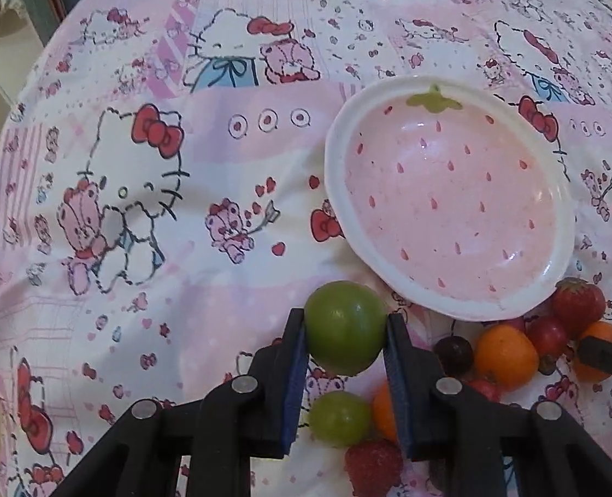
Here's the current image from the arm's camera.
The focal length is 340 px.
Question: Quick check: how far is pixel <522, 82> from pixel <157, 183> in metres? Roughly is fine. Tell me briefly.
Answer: Roughly 0.33 m.

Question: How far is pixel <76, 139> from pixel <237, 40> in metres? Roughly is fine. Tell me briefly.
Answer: roughly 0.16 m

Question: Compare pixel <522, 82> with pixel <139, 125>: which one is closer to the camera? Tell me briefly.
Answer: Looks like pixel <139, 125>.

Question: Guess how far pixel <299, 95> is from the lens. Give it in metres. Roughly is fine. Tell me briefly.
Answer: 0.23 m, roughly.

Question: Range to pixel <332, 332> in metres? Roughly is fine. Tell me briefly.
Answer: The depth is 0.10 m.

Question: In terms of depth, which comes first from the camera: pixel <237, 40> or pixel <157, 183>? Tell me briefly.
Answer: Pixel <157, 183> is closer to the camera.

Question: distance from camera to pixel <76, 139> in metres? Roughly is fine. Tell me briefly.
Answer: It's roughly 0.20 m from the lens.

